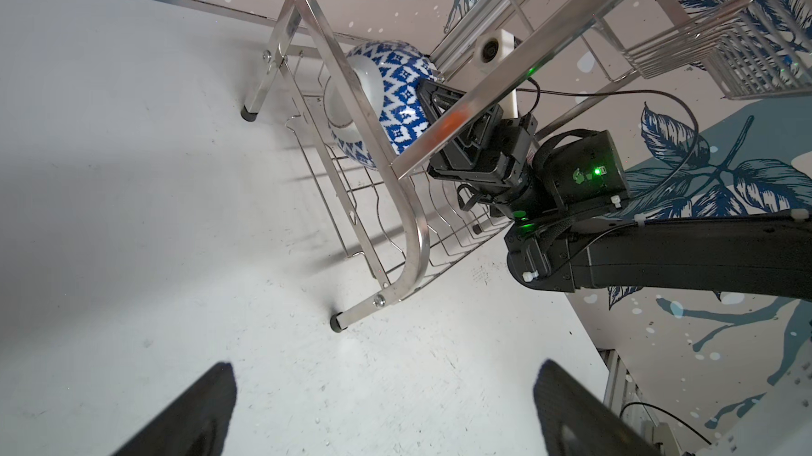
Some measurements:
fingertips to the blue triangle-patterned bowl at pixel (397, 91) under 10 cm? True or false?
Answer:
false
